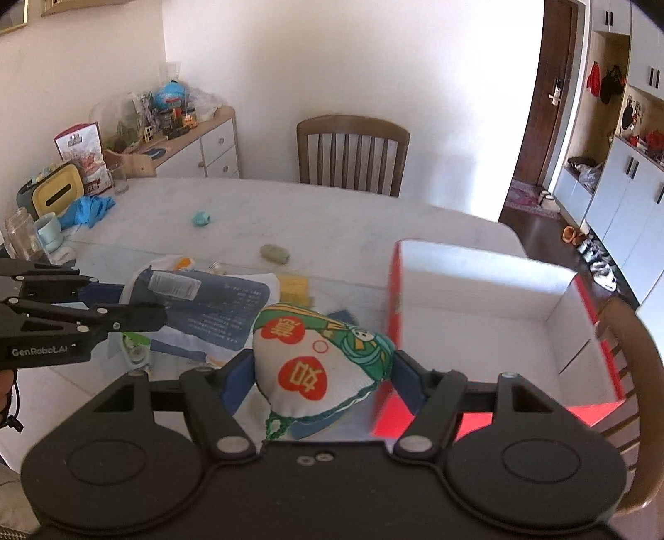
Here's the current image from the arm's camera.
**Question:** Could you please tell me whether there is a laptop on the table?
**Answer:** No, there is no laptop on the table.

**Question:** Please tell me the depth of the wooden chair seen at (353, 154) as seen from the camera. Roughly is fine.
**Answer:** Approx. 1.21 m.

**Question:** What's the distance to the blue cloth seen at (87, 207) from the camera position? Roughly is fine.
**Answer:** Approx. 0.60 m.

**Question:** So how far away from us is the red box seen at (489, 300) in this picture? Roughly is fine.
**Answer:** Approx. 0.40 m.

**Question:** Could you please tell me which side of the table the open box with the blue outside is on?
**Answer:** Right side, but its outside is red.

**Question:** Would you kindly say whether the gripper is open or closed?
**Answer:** Closed around a colourful package.

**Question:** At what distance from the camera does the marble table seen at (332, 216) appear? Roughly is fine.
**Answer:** Approx. 0.61 m.

